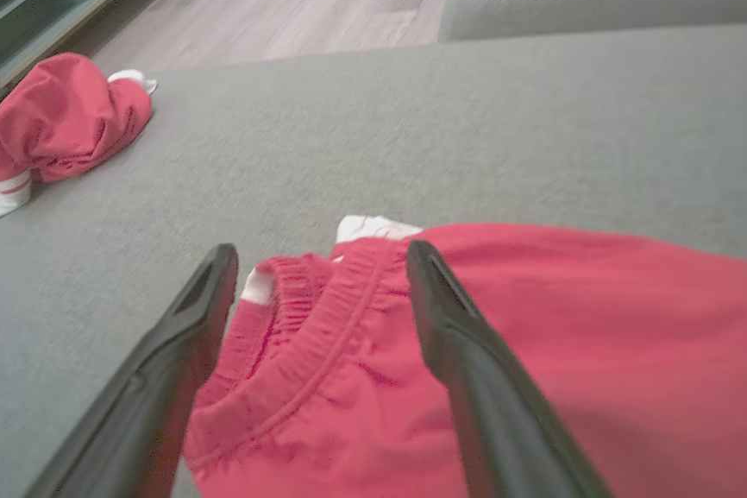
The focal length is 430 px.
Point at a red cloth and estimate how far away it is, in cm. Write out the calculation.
Position in the image: (71, 116)
Endpoints: (15, 88), (93, 166)
Apparent span = √((93 − 15)² + (166 − 88)²) = 110 px
Real span ≈ 9.1 cm
Distance from the camera = focal length × real span / apparent span = 430 × 9.1 / 110 = 35.6 cm
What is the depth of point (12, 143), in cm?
34.9
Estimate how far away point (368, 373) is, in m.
0.136
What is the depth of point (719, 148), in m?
0.175
